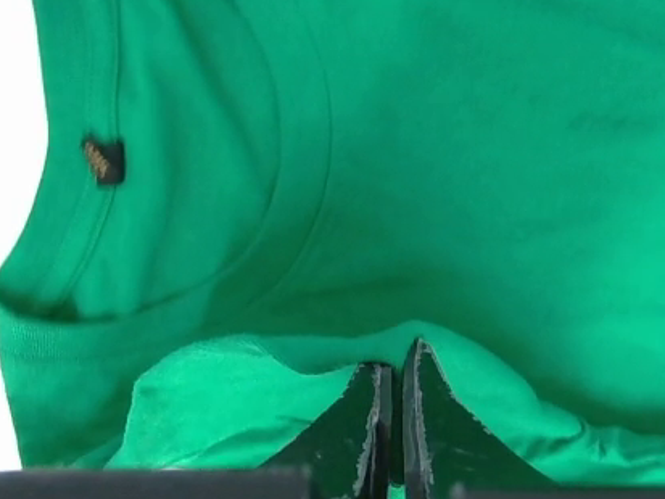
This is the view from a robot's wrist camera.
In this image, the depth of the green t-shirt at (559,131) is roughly 234 mm.
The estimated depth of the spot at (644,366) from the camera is 268 mm.
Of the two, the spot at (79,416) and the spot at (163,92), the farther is the spot at (79,416).
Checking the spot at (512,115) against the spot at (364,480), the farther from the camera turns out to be the spot at (512,115).
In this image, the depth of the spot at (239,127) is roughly 228 mm.
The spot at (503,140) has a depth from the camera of 234 mm.
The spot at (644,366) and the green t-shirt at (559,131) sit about 117 mm from each other.
